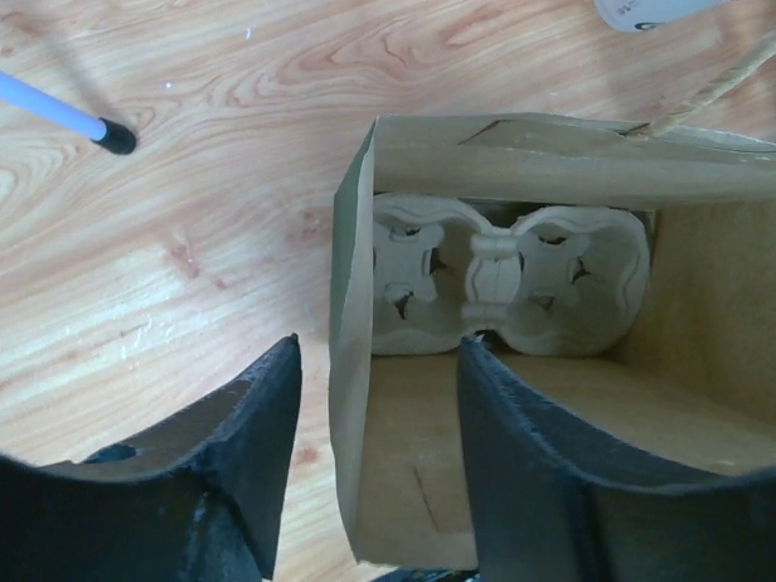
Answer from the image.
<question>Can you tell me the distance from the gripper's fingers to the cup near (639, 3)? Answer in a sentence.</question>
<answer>Right now, the cup near (639, 3) is 33.3 centimeters from the gripper tips.</answer>
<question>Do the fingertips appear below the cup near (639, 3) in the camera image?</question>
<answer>Yes.</answer>
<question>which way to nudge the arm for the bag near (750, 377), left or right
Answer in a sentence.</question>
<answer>From the hand's current position, the bag near (750, 377) is to the right.</answer>
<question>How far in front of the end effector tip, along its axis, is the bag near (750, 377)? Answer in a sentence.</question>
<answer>Measured along the approach axis, the fingertips are short of the bag near (750, 377) by 5.6 centimeters.</answer>
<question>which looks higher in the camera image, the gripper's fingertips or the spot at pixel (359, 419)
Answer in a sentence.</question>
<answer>The gripper's fingertips are higher in the camera image.</answer>
